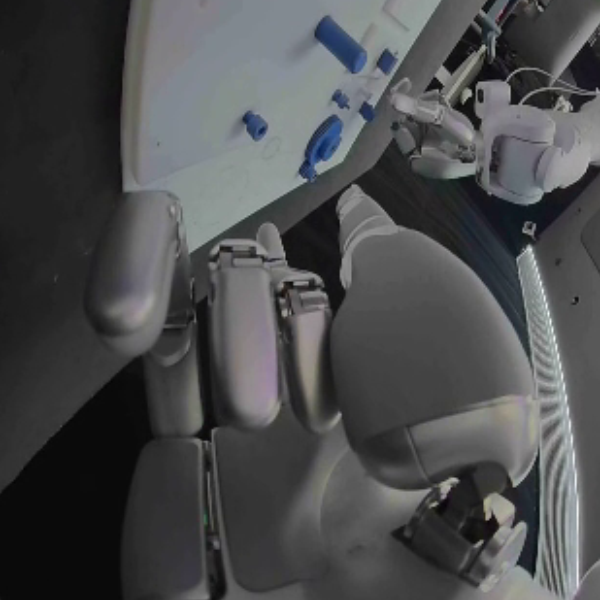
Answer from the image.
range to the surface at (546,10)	56.2 centimeters.
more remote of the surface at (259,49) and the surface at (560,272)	The surface at (560,272).
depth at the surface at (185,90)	10.3 centimeters.
